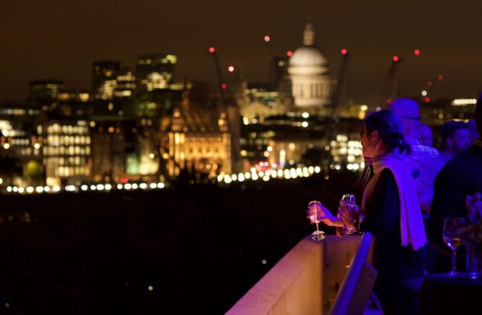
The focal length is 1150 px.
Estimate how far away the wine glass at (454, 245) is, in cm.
409.8
